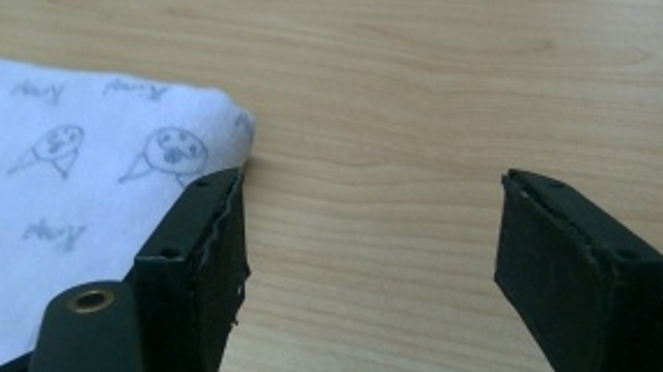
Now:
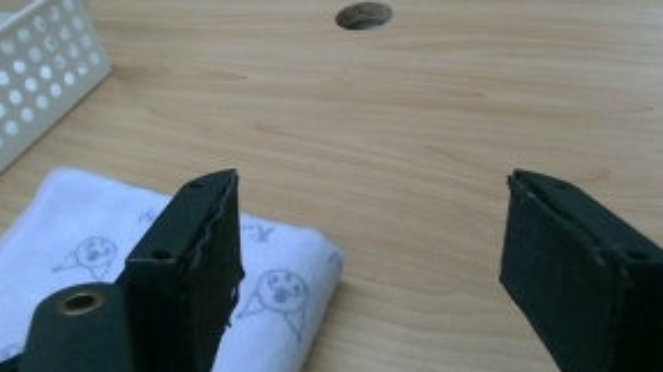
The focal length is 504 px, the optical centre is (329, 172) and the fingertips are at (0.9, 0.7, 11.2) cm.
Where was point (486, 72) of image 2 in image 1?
out of view
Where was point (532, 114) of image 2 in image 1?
out of view
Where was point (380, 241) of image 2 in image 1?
[301, 117]
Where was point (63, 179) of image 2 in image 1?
out of view
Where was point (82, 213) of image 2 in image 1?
out of view
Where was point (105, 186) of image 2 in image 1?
out of view
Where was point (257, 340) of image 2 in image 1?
[141, 204]
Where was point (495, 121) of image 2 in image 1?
out of view
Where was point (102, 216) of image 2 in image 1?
out of view
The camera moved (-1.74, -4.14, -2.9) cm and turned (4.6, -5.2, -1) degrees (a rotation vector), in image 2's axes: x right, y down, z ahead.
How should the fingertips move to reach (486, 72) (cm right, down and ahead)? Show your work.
Match in image 1: out of view, so can't triangulate
Depth ≈ 34.3 cm
Right of the camera = (x − centre x) × depth ÷ focal length = (486 − 329) × 34.3 ÷ 504 = 10.7 cm
Down from the camera = (y − centre y) × depth ÷ focal length = (72 − 172) × 34.3 ÷ 504 = -6.8 cm
From the fingertips = (right, down, depth) − fingertips = (10.7, -6.8, 34.3) − (0.9, 0.7, 11.2) = (9.8, -7.5, 23.1) cm
Between the fingers? no
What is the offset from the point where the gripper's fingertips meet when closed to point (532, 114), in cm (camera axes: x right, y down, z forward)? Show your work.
Match in image 1: out of view, so can't triangulate
Depth ≈ 30.7 cm
Right of the camera = (x − centre x) × depth ÷ focal length = (532 − 329) × 30.7 ÷ 504 = 12.4 cm
Down from the camera = (y − centre y) × depth ÷ focal length = (114 − 172) × 30.7 ÷ 504 = -3.5 cm
From the fingertips = (right, down, depth) − fingertips = (12.4, -3.5, 30.7) − (0.9, 0.7, 11.2) = (11.5, -4.2, 19.5) cm
Between the fingers? no
